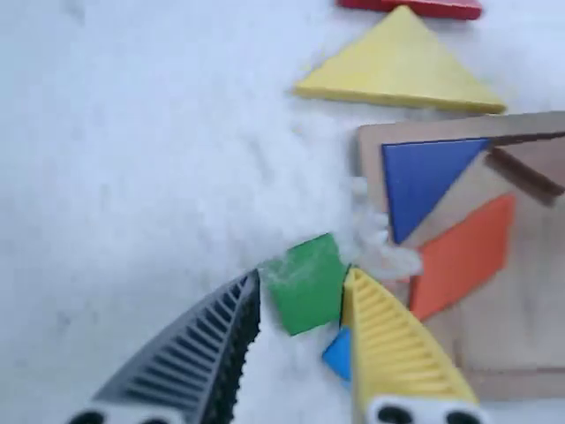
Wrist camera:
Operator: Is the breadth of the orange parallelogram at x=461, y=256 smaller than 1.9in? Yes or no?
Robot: Yes.
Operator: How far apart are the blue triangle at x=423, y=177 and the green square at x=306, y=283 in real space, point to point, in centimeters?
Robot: My estimate is 6.8cm.
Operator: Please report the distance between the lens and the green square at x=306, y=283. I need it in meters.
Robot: About 0.169m.
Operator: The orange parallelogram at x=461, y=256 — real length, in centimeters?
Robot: Maybe 5.3cm.
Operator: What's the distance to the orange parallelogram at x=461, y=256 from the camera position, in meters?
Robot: The depth is 0.172m.
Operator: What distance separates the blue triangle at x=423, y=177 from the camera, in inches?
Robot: Looks like 6.8in.
